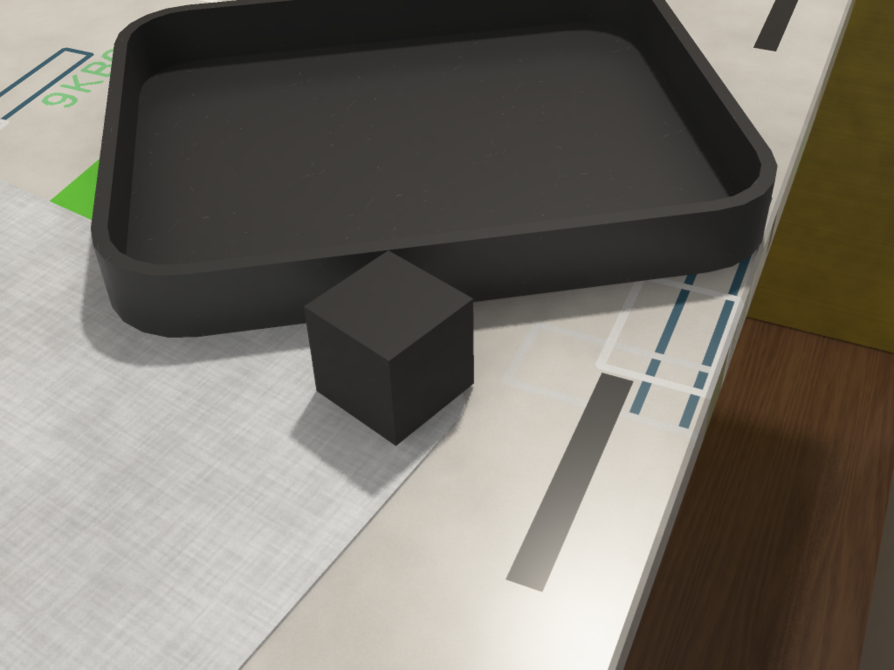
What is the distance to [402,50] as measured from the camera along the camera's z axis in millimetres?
612

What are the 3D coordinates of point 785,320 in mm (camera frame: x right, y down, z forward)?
(497, -21, 1604)

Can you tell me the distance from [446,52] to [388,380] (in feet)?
0.955

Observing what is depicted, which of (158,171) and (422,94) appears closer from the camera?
(158,171)

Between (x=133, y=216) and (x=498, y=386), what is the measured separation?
19.7cm

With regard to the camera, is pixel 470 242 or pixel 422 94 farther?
pixel 422 94

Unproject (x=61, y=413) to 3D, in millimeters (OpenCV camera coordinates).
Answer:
(-146, 30, 414)

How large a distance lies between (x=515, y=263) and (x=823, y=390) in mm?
1185

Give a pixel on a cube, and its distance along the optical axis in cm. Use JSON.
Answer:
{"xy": [391, 345], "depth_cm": 37.4}

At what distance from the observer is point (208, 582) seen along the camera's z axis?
35.5cm

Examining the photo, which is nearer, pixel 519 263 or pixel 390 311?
pixel 390 311

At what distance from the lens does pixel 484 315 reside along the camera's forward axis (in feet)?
1.480

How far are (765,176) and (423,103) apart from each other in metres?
0.190

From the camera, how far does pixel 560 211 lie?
1.627ft

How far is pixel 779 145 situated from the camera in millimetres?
540

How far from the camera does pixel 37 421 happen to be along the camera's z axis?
41.0 cm

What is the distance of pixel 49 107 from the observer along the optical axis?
22.97 inches

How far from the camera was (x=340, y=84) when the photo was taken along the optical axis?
586 millimetres
